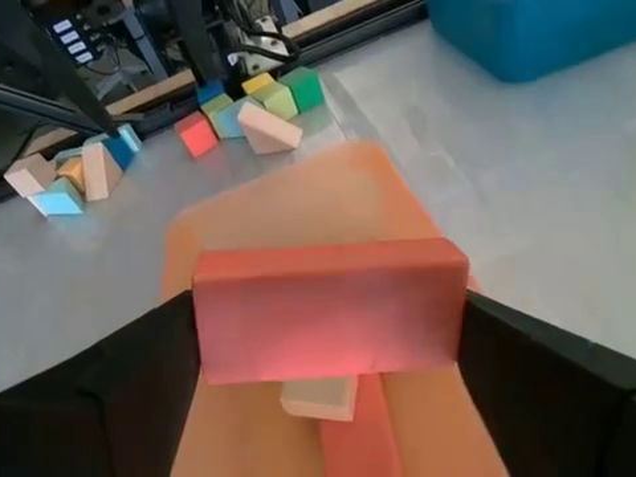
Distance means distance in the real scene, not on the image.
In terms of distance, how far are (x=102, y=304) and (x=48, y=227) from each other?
0.18m

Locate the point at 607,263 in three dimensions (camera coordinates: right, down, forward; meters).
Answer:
(0.141, 0.012, 0.221)

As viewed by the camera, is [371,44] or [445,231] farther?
[371,44]

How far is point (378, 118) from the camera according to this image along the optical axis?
1.244 feet

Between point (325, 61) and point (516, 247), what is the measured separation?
346 millimetres

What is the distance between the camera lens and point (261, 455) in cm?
20.0

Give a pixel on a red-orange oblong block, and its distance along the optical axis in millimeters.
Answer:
(321,308), 95 millimeters

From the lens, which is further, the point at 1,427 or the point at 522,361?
the point at 522,361

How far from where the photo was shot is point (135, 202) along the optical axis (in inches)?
16.22

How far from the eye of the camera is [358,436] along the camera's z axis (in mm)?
178

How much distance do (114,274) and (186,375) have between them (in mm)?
285

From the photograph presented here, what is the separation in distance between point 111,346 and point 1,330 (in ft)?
1.15

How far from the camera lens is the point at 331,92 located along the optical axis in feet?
1.46

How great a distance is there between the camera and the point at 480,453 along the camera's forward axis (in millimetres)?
176

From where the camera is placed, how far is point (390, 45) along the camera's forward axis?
0.48 metres

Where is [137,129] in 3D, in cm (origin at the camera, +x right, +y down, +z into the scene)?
(-22.0, -13.3, 50.6)

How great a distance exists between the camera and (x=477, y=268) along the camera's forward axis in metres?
0.24

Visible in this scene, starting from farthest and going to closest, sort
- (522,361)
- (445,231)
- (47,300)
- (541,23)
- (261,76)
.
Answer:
(261,76) → (47,300) → (541,23) → (445,231) → (522,361)
